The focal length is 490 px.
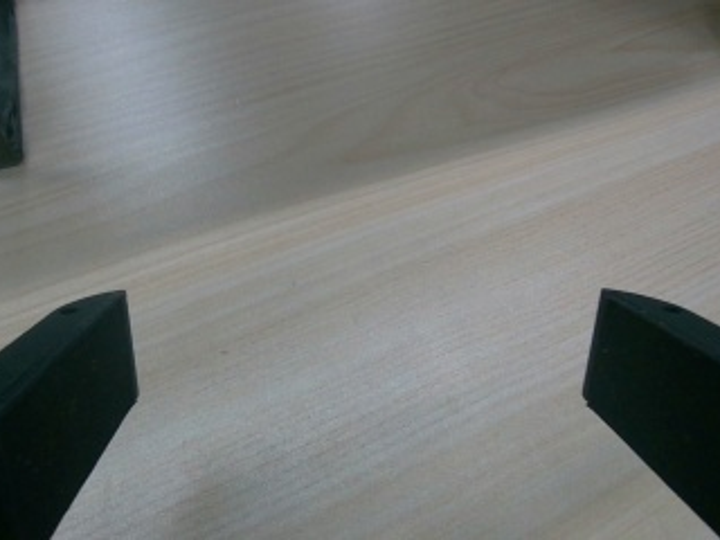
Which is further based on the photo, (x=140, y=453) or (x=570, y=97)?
(x=570, y=97)

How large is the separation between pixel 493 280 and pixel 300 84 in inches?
4.83

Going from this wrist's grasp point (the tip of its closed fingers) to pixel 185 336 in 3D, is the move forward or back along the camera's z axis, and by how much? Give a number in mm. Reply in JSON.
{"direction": "forward", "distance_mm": 24}

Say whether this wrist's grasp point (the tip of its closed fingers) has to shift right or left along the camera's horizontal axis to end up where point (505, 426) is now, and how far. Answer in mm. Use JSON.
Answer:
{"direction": "right", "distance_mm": 38}

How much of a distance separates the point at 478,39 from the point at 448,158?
9.3 cm

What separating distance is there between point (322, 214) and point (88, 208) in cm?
8.2

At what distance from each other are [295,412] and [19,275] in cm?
9.9

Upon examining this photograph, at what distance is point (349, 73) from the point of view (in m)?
0.223

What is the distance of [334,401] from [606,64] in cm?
21.3

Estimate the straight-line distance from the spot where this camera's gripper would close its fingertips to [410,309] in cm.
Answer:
4.0

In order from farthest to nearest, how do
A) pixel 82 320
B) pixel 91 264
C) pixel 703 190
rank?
pixel 703 190 → pixel 91 264 → pixel 82 320

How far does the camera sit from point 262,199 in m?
0.173

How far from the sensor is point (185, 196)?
0.170 metres

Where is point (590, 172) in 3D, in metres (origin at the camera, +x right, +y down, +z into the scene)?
(0.088, -0.038, 0.195)

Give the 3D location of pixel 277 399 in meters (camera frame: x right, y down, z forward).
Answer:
(-0.022, 0.035, 0.130)

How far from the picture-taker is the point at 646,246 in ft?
0.573

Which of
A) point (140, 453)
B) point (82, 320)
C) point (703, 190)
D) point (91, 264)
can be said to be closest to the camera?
point (82, 320)

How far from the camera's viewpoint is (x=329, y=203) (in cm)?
17.4

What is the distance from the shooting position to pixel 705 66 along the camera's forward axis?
0.811 ft

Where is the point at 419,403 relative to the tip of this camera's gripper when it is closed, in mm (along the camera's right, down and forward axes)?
(16, 29, 20)

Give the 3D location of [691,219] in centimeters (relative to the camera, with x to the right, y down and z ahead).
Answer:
(11.8, -1.8, 18.4)

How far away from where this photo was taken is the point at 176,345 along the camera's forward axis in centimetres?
13.6

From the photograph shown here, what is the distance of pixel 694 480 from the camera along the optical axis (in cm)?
7.6

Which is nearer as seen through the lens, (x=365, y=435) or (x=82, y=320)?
(x=82, y=320)

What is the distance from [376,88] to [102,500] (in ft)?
0.608

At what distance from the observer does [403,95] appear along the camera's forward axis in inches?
8.50

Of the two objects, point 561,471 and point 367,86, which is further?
point 367,86
